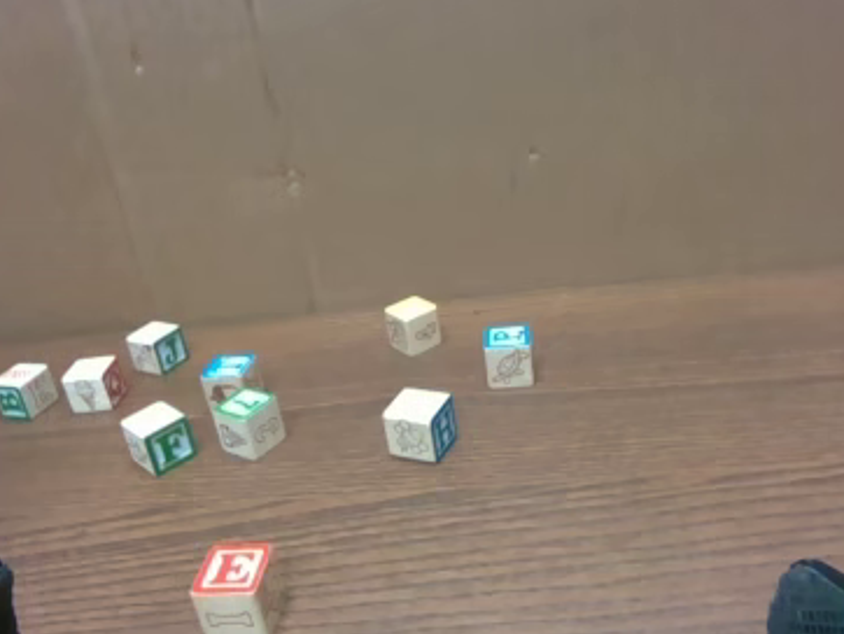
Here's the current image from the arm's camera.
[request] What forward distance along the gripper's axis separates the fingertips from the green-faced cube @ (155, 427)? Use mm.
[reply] 315mm
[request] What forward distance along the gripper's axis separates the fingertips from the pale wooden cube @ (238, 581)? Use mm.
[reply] 179mm
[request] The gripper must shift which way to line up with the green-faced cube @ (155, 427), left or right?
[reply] Left
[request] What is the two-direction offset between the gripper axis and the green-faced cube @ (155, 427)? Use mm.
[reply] Left 157mm, then down 178mm
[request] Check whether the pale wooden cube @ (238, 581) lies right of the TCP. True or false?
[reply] False
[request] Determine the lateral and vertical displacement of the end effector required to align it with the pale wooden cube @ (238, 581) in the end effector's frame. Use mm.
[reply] Left 76mm, then down 169mm
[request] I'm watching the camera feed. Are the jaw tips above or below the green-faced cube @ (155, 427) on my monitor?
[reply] Below
